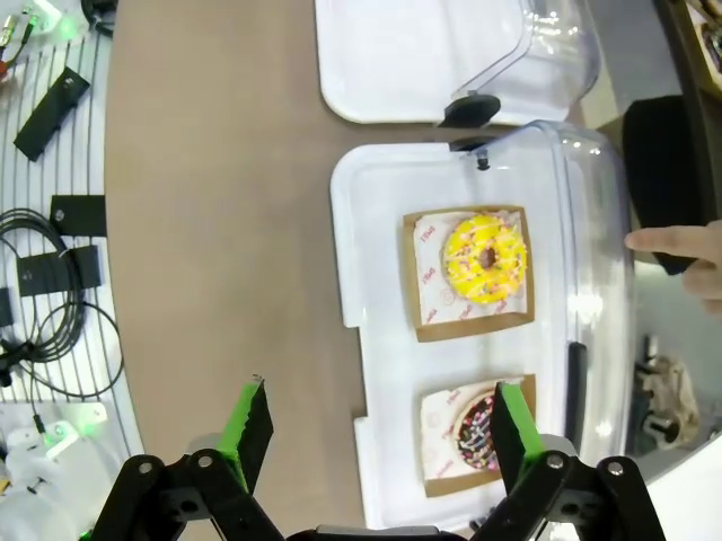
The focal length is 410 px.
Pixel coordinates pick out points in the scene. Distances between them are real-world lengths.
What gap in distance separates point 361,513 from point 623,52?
2.12m

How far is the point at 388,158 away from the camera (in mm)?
397

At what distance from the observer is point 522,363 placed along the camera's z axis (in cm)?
46.0

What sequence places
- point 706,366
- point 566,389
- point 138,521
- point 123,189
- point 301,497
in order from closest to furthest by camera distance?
point 138,521 → point 566,389 → point 123,189 → point 301,497 → point 706,366

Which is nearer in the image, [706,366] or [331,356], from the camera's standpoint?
[331,356]

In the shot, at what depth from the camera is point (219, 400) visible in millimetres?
405

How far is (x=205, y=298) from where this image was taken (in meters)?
0.40

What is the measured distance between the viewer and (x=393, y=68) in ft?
1.34

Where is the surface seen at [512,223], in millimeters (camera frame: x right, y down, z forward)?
(164, -61, 421)

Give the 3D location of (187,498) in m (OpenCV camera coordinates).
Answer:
(-0.045, 0.057, 0.089)

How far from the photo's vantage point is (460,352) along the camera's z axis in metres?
0.44

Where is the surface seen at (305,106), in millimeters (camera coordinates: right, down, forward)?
(-60, -183, 403)

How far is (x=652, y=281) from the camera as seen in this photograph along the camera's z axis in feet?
5.07

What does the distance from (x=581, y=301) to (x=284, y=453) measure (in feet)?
1.11

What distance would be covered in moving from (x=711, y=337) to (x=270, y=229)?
2.31 m

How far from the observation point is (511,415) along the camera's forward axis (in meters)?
0.11

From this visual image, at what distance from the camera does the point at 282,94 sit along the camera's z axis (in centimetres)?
39.8

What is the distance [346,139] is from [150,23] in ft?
0.92

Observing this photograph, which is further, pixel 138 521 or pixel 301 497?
pixel 301 497

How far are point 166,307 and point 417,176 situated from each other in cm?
29.5

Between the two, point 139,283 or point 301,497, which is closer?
point 139,283

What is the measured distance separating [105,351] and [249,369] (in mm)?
277

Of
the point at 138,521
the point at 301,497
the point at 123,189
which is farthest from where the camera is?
the point at 301,497
